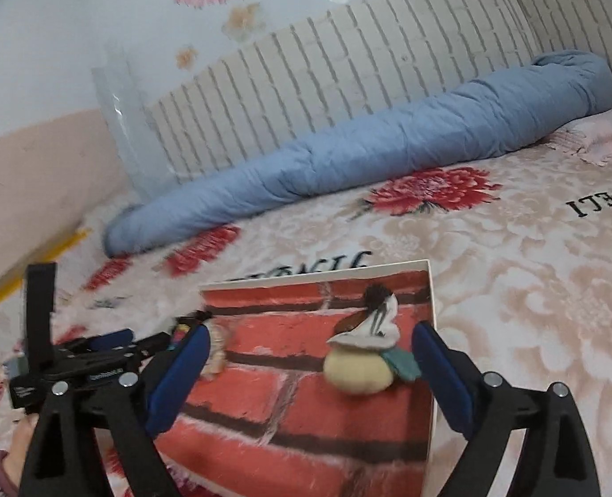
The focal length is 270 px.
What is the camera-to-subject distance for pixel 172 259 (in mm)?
696

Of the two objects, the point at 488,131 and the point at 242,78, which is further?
the point at 242,78

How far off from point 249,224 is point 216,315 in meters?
0.391

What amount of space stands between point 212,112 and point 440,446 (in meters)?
1.298

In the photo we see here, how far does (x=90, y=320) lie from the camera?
1.707 ft

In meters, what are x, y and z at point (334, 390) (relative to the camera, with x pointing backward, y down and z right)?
(-0.198, 0.114, 0.023)

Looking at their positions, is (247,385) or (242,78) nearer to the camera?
(247,385)

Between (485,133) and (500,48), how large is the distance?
0.666m

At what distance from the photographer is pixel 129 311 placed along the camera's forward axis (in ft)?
1.604

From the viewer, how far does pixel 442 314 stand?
22.1cm

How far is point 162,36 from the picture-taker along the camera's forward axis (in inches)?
35.39

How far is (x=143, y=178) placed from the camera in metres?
1.285

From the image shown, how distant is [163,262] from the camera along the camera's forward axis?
2.374ft

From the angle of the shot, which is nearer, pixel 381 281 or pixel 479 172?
pixel 381 281

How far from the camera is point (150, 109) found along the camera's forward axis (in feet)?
3.625

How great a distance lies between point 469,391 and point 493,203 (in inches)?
14.95

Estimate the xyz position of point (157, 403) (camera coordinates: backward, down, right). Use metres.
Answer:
(-0.064, 0.047, -0.045)

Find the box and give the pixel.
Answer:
[427, 311]
